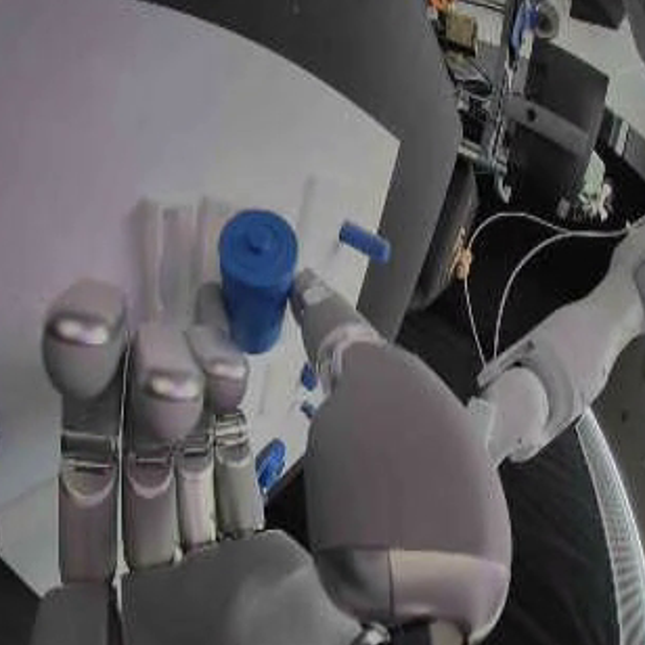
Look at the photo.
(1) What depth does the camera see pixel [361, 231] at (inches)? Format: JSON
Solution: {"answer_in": 8.8}
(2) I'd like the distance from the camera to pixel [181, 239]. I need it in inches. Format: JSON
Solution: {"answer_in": 4.5}
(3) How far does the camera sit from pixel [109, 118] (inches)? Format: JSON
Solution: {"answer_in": 2.8}
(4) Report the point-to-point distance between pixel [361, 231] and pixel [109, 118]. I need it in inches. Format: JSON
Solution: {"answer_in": 7.2}
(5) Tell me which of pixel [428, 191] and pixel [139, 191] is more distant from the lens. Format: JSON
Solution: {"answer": "pixel [428, 191]"}
